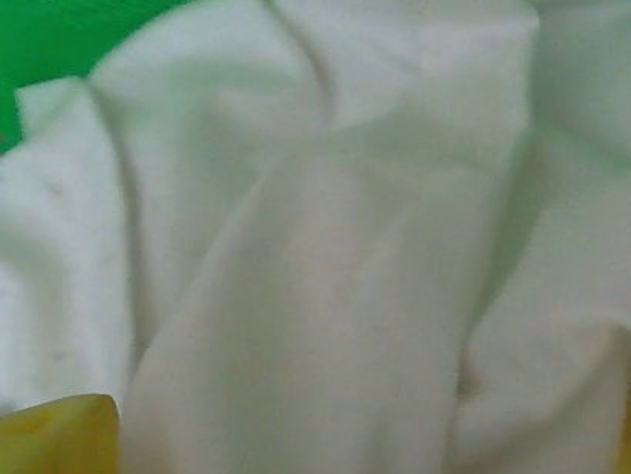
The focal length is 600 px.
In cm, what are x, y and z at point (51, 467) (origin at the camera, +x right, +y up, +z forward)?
(-3.3, -2.9, 8.0)

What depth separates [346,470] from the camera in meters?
0.084

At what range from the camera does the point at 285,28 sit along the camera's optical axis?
15.4cm

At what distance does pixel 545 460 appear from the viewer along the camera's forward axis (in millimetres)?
82

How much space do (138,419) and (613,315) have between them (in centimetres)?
7.1

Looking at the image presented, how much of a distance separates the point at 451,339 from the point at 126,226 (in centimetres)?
9.9

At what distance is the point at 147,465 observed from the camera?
0.297 ft

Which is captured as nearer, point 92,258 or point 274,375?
point 274,375

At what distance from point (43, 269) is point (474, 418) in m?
0.132

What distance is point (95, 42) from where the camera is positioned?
0.233m

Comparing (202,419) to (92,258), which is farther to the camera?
(92,258)

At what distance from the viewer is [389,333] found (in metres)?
0.089

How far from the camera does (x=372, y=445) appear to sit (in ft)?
0.277

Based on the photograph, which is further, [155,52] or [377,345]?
[155,52]

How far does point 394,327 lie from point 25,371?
0.122 m

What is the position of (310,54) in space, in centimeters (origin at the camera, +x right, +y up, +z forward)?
(-0.1, 4.7, 15.2)

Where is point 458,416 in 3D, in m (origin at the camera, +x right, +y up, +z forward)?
(0.020, -0.025, 0.083)

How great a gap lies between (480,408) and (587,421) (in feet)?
0.049

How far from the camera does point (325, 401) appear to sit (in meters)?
0.088

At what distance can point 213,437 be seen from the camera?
88mm
